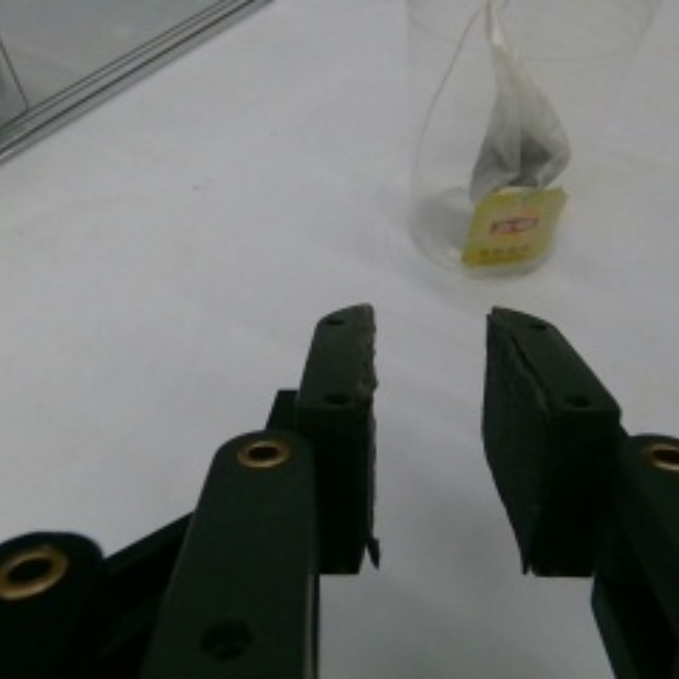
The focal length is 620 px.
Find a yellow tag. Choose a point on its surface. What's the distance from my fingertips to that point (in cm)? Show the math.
Where the fingertips would meet: pixel (429, 375), depth ≈ 11.2 cm
Yellow tag: pixel (516, 213), depth ≈ 17.5 cm
Forward = object depth - fingertip depth = 17.5 - 11.2 = 6.3 cm
Right of the fingertips ≈ 3.0 cm
Down from the fingertips ≈ -4.2 cm
Total distance = √(forward² + right² + down²) = √(6.3² + 3.0² + (-4.2)²) = 8.1 cm
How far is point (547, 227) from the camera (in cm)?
18.6
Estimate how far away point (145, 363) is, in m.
0.170
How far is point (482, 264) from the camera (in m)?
0.194
